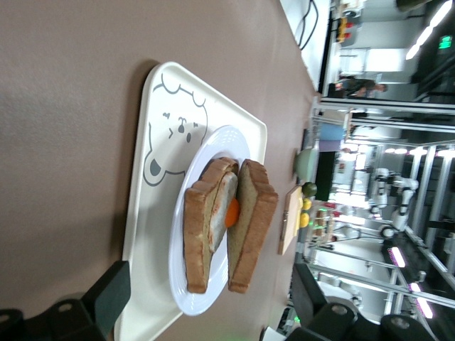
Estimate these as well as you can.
how far to strafe and how far to raise or lower to aim at the slice seen at (257, 197)
A: left: 4 centimetres, up: 3 centimetres
B: left: 4 centimetres, down: 3 centimetres
C: right: 4 centimetres, down: 3 centimetres
D: right: 4 centimetres, up: 3 centimetres
Answer: D
gripper-frame offset to the plate seen at (228, 142)?
A: right: 1 centimetre, down: 8 centimetres, forward: 16 centimetres
B: right: 1 centimetre, up: 8 centimetres, forward: 16 centimetres
Answer: B
From the wrist camera view, how far is the orange yolk from the fingertips?
A: 14 centimetres
B: 20 centimetres
C: 45 centimetres
D: 30 centimetres
Answer: A
What's the approach distance from the fingertips to the slice seen at (257, 197)?
A: 18 centimetres
B: 9 centimetres
Answer: B
